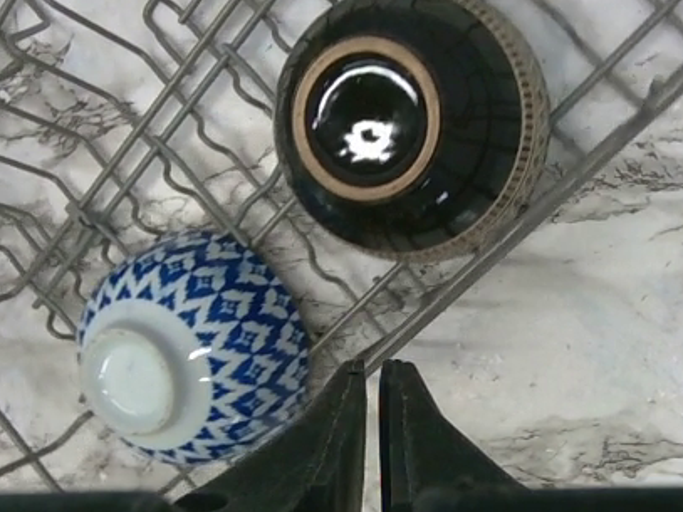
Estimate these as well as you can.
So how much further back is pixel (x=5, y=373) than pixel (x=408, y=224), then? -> Pixel (x=5, y=373) is farther by 184 mm.
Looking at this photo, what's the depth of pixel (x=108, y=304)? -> Around 292 mm.
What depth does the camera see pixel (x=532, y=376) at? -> Around 287 mm.
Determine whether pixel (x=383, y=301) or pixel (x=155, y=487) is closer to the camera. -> That would be pixel (x=383, y=301).
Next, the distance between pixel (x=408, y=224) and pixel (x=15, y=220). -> Best guess: 265 mm.
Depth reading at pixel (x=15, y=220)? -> 395 mm or so.
